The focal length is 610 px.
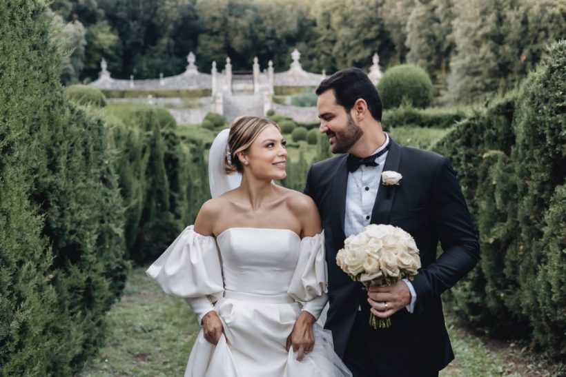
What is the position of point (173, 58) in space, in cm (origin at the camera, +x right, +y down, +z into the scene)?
(-1061, -1258, 5900)

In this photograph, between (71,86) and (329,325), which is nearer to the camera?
(329,325)

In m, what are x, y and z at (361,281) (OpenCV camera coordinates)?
(0.29, 0.35, 2.26)

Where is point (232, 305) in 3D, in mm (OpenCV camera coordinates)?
(-230, 532, 2760)

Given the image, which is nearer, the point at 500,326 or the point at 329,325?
the point at 329,325

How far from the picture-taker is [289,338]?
275 centimetres

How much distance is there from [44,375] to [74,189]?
4.48 feet

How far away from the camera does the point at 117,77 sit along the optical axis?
58500 mm

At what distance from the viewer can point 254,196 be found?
112 inches

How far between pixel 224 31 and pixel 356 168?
5961 cm

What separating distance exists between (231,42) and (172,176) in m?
50.5

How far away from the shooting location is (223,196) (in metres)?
2.90

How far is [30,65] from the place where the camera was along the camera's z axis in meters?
3.67

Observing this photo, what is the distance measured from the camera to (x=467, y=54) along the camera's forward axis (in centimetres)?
2870

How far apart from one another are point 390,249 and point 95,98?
1186cm

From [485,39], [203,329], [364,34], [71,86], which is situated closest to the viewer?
[203,329]

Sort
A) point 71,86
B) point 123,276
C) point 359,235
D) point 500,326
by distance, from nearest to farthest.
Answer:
point 359,235 < point 500,326 < point 123,276 < point 71,86

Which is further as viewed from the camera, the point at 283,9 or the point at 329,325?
the point at 283,9

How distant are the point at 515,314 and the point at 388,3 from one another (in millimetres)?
46184

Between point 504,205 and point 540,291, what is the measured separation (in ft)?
3.55

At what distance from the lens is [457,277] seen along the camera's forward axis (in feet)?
8.02

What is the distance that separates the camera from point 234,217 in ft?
9.22

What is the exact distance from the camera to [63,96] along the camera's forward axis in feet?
14.5
